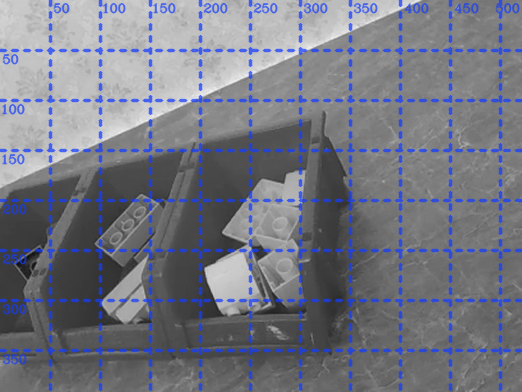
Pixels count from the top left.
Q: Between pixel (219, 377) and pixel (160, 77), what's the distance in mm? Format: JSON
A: {"value_mm": 421}
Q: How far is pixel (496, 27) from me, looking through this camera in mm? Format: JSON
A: {"value_mm": 490}
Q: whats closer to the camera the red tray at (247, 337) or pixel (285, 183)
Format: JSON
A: {"value": "red tray at (247, 337)"}
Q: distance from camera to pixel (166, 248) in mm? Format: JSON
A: {"value_mm": 368}
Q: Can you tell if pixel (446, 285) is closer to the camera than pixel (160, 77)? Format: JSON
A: {"value": true}
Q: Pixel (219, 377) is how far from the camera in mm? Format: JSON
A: {"value_mm": 374}
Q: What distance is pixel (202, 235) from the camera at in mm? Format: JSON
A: {"value_mm": 409}
